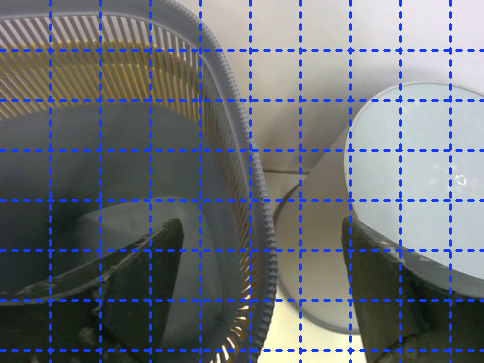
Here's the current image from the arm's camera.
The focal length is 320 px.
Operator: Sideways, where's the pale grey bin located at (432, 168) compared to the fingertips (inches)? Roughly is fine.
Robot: 5 in to the right
